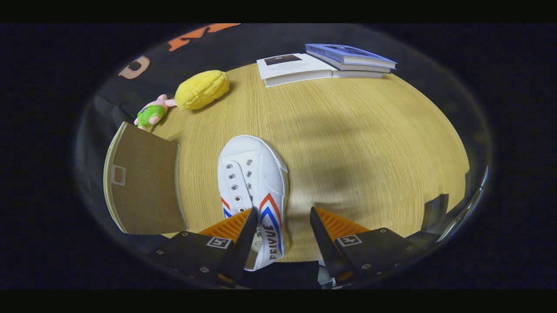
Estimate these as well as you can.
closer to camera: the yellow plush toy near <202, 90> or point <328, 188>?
point <328, 188>
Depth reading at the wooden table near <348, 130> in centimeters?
around 20.3 centimeters
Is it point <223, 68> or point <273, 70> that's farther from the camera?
point <223, 68>
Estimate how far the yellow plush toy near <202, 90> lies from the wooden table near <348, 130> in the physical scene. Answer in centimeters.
around 30.6 centimeters
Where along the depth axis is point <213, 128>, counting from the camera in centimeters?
around 26.9 centimeters
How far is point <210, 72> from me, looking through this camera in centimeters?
around 22.4 centimeters
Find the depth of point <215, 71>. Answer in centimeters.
around 23.0 centimeters
